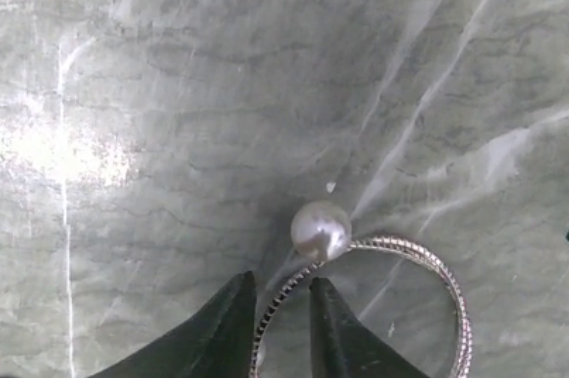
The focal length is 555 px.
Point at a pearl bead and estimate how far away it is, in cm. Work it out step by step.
Location: (319, 229)
Opposite edges: (320, 200), (320, 261)
Size in the image = 261 - 200 = 61 px
Real size ≈ 1.6 cm
Depth = focal length · real size / size in the image = 555 · 1.6 / 61 = 14.6 cm
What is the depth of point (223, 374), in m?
0.112
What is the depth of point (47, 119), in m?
0.129
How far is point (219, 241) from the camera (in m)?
0.147
